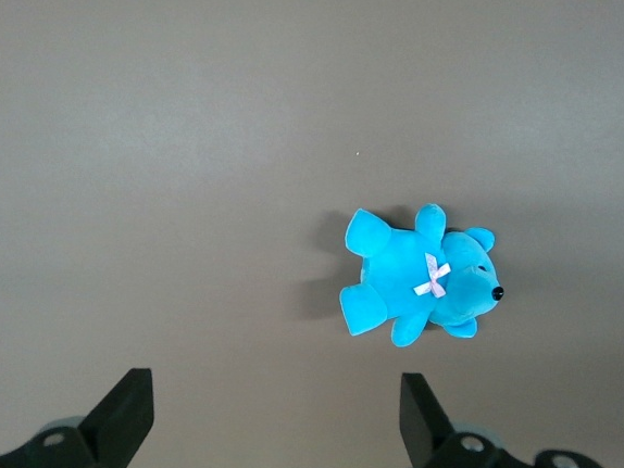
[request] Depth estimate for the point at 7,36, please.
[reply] approximately 508 mm
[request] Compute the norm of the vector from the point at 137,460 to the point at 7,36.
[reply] approximately 614 mm
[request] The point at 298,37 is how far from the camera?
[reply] approximately 503 mm
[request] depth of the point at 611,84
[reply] approximately 505 mm
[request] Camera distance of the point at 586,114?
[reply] approximately 511 mm
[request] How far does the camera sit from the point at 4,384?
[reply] approximately 587 mm
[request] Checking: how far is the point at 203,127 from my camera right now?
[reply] approximately 522 mm
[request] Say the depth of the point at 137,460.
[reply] approximately 634 mm
